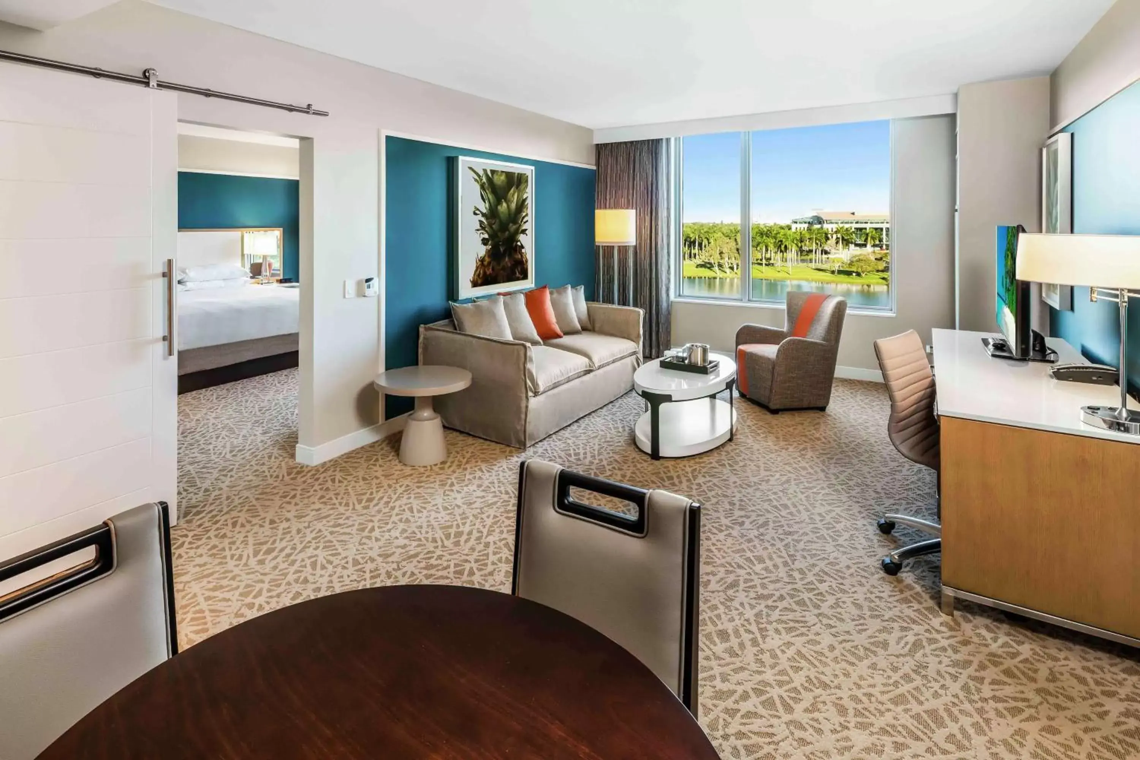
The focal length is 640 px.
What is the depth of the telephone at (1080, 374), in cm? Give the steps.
Edges: (1050, 370), (1119, 376)
Actual span parallel to the image plane ≈ 30.4 cm
Span in pixels = sqrt((1119 - 1050)^2 + (376 - 370)^2) = 69 px
Depth = focal length * actual span / span in pixels = 640 * 30.4 / 69 = 282.0 cm
